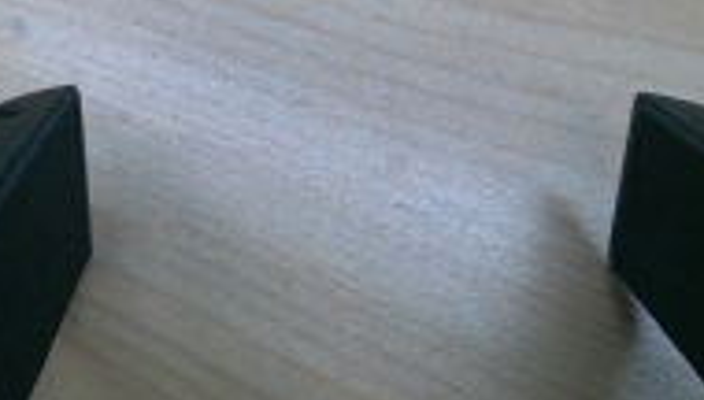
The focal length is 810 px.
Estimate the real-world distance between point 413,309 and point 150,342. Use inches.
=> Roughly 1.3 inches in a straight line.
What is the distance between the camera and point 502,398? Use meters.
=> Point 502,398 sits about 0.103 meters away.
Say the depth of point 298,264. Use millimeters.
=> Maybe 106 millimeters.
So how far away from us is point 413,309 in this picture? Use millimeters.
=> Point 413,309 sits about 105 millimeters away.
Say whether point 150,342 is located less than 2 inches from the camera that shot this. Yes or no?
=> no
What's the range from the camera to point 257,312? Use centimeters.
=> Its depth is about 10.3 centimeters.
